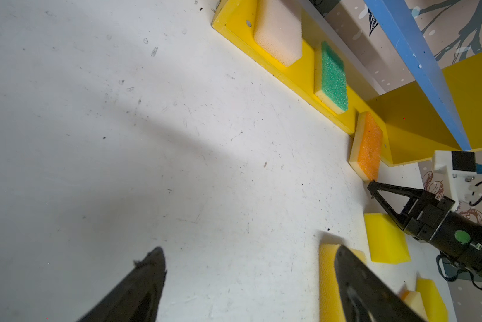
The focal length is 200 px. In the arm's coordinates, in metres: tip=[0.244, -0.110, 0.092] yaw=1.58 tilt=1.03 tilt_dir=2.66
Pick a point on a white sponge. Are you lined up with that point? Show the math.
White sponge: pixel (278, 10)
Going straight down, the gripper lands at: (180, 245)
Gap right in the image ≈ 0.088 m
Gap up in the image ≈ 0.274 m
Image right, in the arm's axes = (cos(yaw), sin(yaw)) = (cos(1.58), sin(1.58)) = (-0.009, 1.000)
Image up, in the arm's axes = (-sin(yaw), cos(yaw)) = (-1.000, -0.009)
Move = gap right × image right + gap up × image up = 0.088 × (-0.009, 1.000) + 0.274 × (-1.000, -0.009) = (-0.275, 0.086) m
Target = tip + move = (0.244, -0.110) + (-0.275, 0.086) = (-0.031, -0.024) m
Length of the move = √((-0.275)² + 0.086²) = 0.288 m
Lined up (within 0.02 m)? 0.288 ≥ 0.02, so no
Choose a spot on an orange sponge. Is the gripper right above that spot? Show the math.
Orange sponge: pixel (368, 139)
Going straight down, the gripper lands at: (180, 245)
Gap right in the image ≈ 0.334 m
Gap up in the image ≈ 0.158 m
Image right, in the arm's axes = (cos(yaw), sin(yaw)) = (cos(1.58), sin(1.58)) = (-0.009, 1.000)
Image up, in the arm's axes = (-sin(yaw), cos(yaw)) = (-1.000, -0.009)
Move = gap right × image right + gap up × image up = 0.334 × (-0.009, 1.000) + 0.158 × (-1.000, -0.009) = (-0.161, 0.333) m
Target = tip + move = (0.244, -0.110) + (-0.161, 0.333) = (0.083, 0.223) m
Length of the move = √((-0.161)² + 0.333²) = 0.370 m
Lined up (within 0.02 m)? 0.370 ≥ 0.02, so no
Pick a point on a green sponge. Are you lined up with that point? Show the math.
Green sponge: pixel (331, 92)
Going straight down, the gripper lands at: (180, 245)
Gap right in the image ≈ 0.215 m
Gap up in the image ≈ 0.207 m
Image right, in the arm's axes = (cos(yaw), sin(yaw)) = (cos(1.58), sin(1.58)) = (-0.009, 1.000)
Image up, in the arm's axes = (-sin(yaw), cos(yaw)) = (-1.000, -0.009)
Move = gap right × image right + gap up × image up = 0.215 × (-0.009, 1.000) + 0.207 × (-1.000, -0.009) = (-0.209, 0.213) m
Target = tip + move = (0.244, -0.110) + (-0.209, 0.213) = (0.035, 0.103) m
Length of the move = √((-0.209)² + 0.213²) = 0.298 m
Lined up (within 0.02 m)? 0.298 ≥ 0.02, so no
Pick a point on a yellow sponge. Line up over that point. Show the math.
Yellow sponge: pixel (385, 235)
Going straight down, the gripper lands at: (180, 245)
Gap right in the image ≈ 0.318 m
Gap up in the image ≈ -0.001 m
Image right, in the arm's axes = (cos(yaw), sin(yaw)) = (cos(1.58), sin(1.58)) = (-0.009, 1.000)
Image up, in the arm's axes = (-sin(yaw), cos(yaw)) = (-1.000, -0.009)
Move = gap right × image right + gap up × image up = 0.318 × (-0.009, 1.000) + (-0.001) × (-1.000, -0.009) = (-0.002, 0.318) m
Target = tip + move = (0.244, -0.110) + (-0.002, 0.318) = (0.242, 0.208) m
Length of the move = √((-0.002)² + 0.318²) = 0.318 m
Lined up already (within 0.02 m)? 0.318 ≥ 0.02, so no
